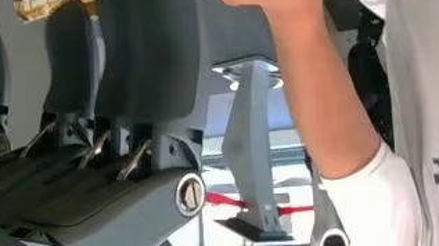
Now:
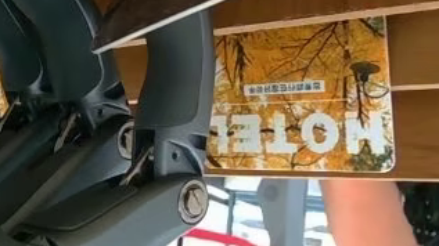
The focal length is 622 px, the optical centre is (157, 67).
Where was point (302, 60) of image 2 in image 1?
out of view
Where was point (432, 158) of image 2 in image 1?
out of view
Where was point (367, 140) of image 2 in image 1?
out of view
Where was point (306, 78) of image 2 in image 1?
out of view
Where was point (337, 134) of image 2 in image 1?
out of view
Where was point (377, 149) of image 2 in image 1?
out of view
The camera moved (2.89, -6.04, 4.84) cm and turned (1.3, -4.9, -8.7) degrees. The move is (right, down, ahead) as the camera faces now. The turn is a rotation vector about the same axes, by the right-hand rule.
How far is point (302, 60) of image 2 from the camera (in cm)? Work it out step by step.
Same point in image 1: out of view, so can't triangulate
Estimated depth ≈ 16.6 cm
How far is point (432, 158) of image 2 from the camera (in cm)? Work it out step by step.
Same point in image 1: out of view, so can't triangulate
Estimated depth ≈ 16.8 cm
